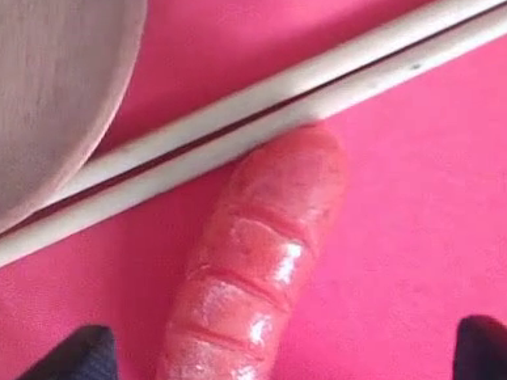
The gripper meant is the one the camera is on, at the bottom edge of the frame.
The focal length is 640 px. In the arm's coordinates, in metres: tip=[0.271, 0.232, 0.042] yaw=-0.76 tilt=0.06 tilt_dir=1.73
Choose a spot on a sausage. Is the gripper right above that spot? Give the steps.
Sausage: pixel (240, 292)
Spot straight below the gripper: (288, 289)
Gap right in the picture ≈ -0.011 m
Gap up in the picture ≈ 0.000 m
Picture right, in the arm's axes = (cos(yaw), sin(yaw)) = (cos(-0.76), sin(-0.76)) = (0.725, -0.689)
Picture up, in the arm's axes = (-sin(yaw), cos(yaw)) = (0.689, 0.725)
Move = gap right * picture right + gap up * picture up = -0.011 * (0.725, -0.689) + 0.000 * (0.689, 0.725) = (-0.008, 0.008) m
Target = tip + move = (0.271, 0.232) + (-0.008, 0.008) = (0.263, 0.240) m
Distance to move = sqrt((-0.008)^2 + 0.008^2) = 0.011 m
Lined up (within 0.02 m)? 0.011 < 0.02, so yes
